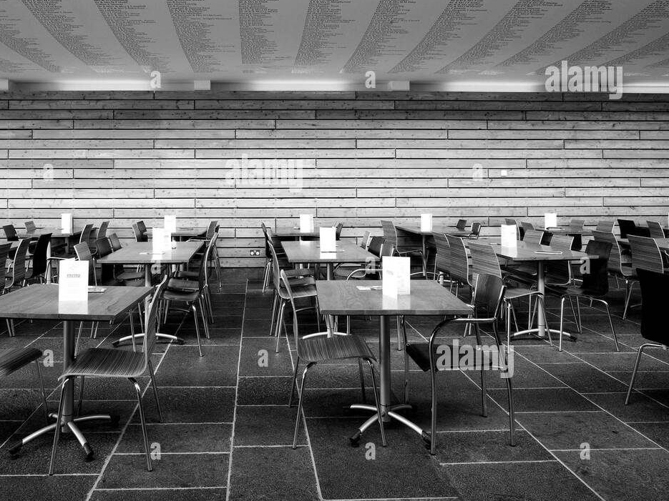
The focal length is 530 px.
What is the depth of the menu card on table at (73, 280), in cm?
286.1
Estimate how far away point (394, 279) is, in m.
2.994
